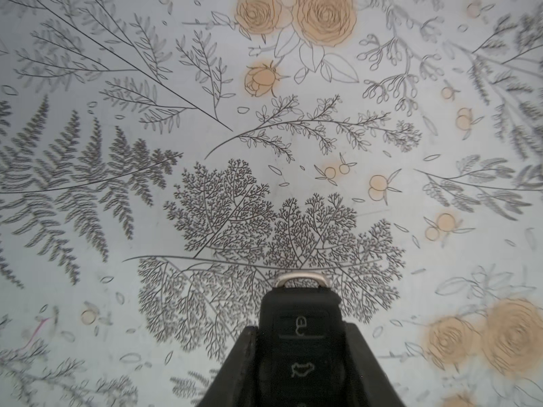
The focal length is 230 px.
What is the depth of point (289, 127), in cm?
14.1
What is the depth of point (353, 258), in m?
0.14
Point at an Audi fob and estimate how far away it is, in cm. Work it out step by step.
Location: (300, 340)
Edges: (257, 339), (344, 339)
Span in the image = 344 − 257 = 87 px
Actual span ≈ 3.1 cm
Distance = focal length × actual span / span in the image = 230 × 3.1 / 87 = 8.2 cm
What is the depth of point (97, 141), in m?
0.14
